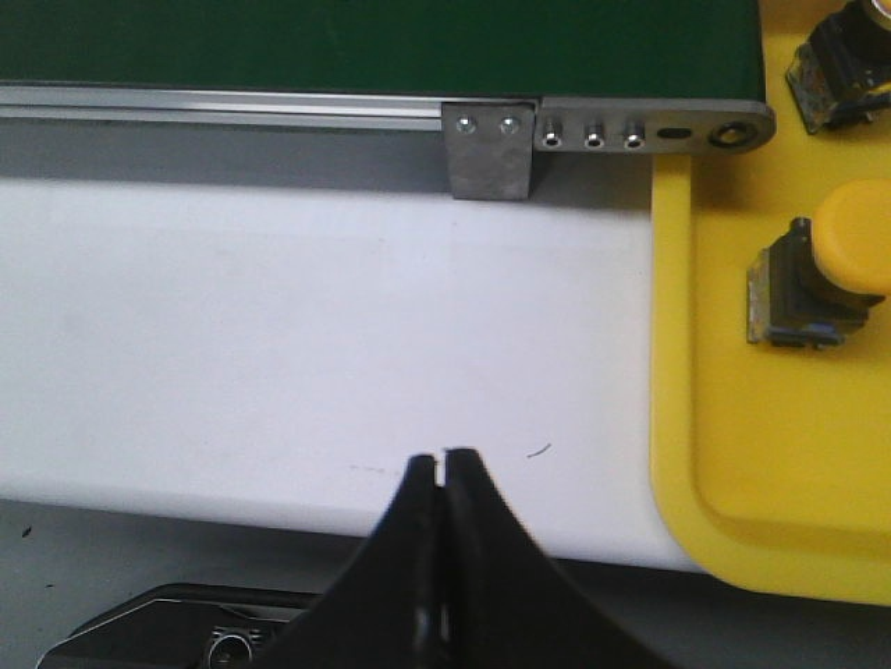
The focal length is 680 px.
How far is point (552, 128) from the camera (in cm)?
24.4
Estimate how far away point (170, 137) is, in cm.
32.4
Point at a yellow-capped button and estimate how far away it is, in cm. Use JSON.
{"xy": [852, 223], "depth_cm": 20.7}
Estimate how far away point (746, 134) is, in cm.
24.0
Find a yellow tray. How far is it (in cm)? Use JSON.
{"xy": [771, 438], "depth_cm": 26.1}
